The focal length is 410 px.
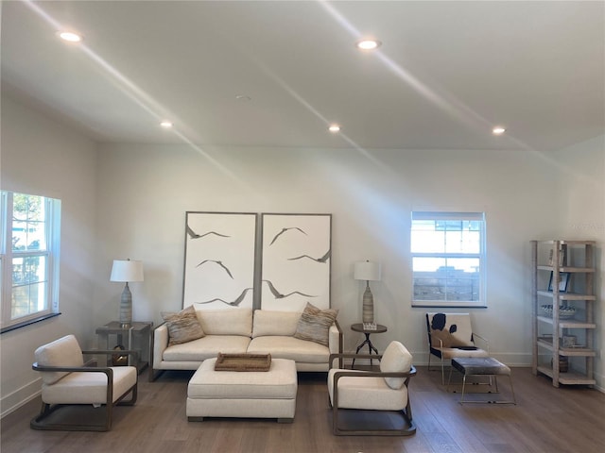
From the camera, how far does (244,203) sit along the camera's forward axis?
18.5 ft

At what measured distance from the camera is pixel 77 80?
331 cm

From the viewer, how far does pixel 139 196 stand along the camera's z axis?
5.61 meters

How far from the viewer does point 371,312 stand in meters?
5.34

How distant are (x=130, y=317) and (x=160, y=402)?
1.39 metres

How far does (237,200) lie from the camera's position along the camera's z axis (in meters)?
5.63

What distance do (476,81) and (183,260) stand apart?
4.15 metres

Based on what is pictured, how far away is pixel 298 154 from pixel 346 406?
132 inches

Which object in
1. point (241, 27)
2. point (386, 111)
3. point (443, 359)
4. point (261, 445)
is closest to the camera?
point (241, 27)

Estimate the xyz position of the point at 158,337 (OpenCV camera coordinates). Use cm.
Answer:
(-164, 126, 462)

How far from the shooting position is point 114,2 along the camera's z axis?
7.14 ft

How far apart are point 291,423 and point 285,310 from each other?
182 cm

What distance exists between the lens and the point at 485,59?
2.77 metres

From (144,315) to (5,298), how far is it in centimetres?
185

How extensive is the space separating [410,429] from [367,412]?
0.54 meters

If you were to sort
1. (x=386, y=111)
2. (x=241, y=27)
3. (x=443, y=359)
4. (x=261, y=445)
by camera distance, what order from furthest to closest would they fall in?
(x=443, y=359), (x=386, y=111), (x=261, y=445), (x=241, y=27)

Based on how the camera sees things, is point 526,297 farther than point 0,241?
Yes

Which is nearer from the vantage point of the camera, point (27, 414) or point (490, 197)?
point (27, 414)

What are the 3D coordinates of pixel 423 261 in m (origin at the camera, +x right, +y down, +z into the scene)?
(1.71, 0.50, 5.78)

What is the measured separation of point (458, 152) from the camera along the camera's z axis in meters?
5.68

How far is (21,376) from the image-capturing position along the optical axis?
4.00m

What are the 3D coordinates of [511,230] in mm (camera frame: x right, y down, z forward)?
(2929, 60, 5688)

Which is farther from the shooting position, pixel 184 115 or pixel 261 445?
pixel 184 115
